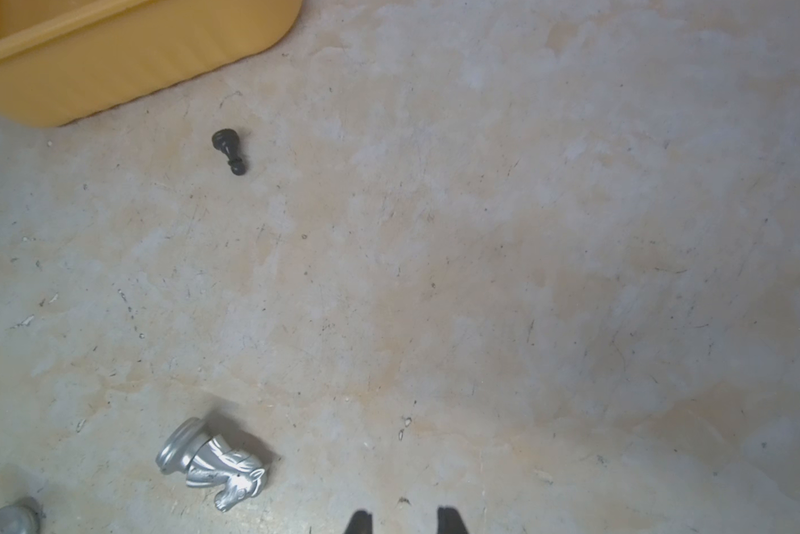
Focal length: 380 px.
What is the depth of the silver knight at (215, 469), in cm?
18.4
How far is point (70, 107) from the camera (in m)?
0.240
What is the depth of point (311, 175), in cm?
22.7
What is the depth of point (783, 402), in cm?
17.5
